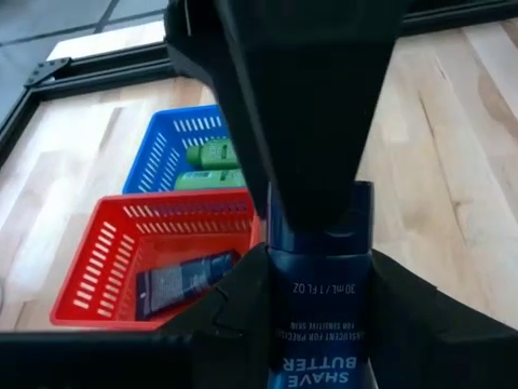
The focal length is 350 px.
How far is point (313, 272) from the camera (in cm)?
8.2
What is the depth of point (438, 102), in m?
0.384
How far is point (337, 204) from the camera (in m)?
0.071
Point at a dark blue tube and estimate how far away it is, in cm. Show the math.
Position in the image: (321, 259)
Edges: (273, 285), (367, 285)
Size in the image = 367 − 273 = 94 px
Physical size ≈ 2.2 cm
Distance from the camera = focal length × physical size ÷ size in the image = 350 × 2.2 ÷ 94 = 8.2 cm
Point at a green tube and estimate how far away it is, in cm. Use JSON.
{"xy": [213, 156], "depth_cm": 36.4}
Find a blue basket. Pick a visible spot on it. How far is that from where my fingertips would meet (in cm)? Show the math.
Where the fingertips would meet: at (314, 259), depth ≈ 11.0 cm
Blue basket: at (182, 128), depth ≈ 38.3 cm
Forward = object depth − fingertip depth = 38.3 − 11.0 = 27.3 cm
Right of the fingertips ≈ -11.9 cm
Down from the fingertips ≈ -9.6 cm
Distance = √(forward² + right² + down²) = √(27.3² + (-11.9)² + (-9.6)²) = 31.3 cm
